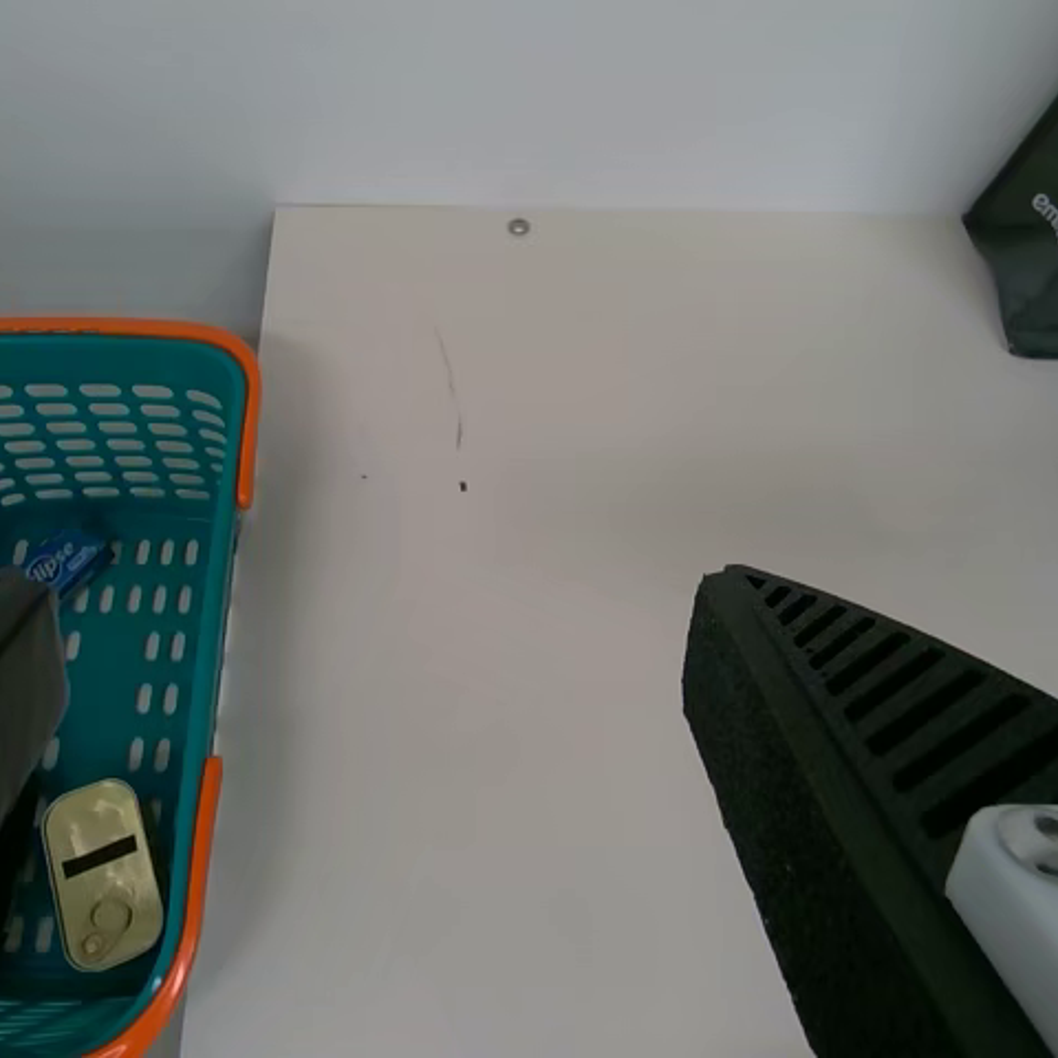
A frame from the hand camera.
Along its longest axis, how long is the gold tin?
Approximately 101 millimetres.

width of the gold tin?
That'd be about 58 millimetres.

